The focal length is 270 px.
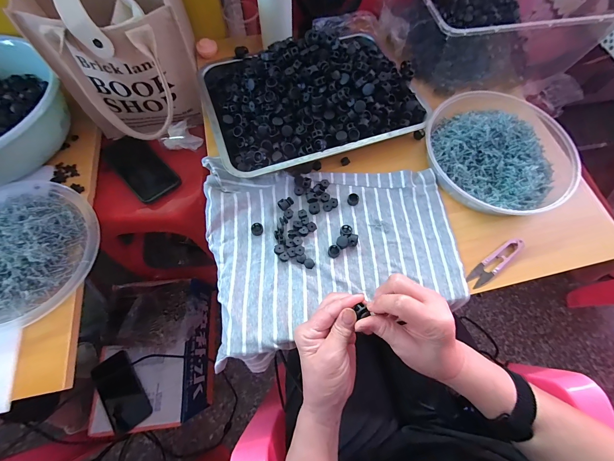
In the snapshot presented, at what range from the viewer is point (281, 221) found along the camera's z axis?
394 mm

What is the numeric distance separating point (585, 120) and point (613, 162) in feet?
0.641

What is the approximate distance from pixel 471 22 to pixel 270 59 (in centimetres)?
41.4

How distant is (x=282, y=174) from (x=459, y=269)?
29.4 cm

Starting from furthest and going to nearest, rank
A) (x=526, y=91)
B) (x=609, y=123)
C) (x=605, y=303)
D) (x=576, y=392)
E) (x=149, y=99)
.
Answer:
(x=609, y=123), (x=605, y=303), (x=526, y=91), (x=149, y=99), (x=576, y=392)

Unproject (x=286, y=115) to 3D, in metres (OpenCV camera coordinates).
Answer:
(-0.031, -0.175, 0.412)

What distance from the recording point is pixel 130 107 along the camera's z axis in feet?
1.589

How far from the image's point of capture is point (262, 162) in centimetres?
39.8

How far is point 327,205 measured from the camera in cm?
40.4

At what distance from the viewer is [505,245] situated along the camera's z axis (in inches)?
15.36

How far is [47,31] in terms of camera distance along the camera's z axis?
1.159 ft

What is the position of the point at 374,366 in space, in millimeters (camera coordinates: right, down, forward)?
(111, 224, 445)

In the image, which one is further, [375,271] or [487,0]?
[487,0]

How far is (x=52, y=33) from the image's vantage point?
355mm

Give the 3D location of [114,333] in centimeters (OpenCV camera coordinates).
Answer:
(-44.2, 23.7, 62.1)

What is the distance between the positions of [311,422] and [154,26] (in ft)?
1.781

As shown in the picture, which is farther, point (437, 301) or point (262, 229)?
point (262, 229)

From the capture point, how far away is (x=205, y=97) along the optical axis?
0.453 m

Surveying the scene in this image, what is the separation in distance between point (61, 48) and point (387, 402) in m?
0.690

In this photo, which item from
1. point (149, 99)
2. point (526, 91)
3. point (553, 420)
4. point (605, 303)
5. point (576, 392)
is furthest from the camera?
point (605, 303)

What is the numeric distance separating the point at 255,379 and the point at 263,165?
0.672 meters

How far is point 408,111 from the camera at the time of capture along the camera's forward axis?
1.417 feet

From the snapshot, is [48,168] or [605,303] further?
[605,303]
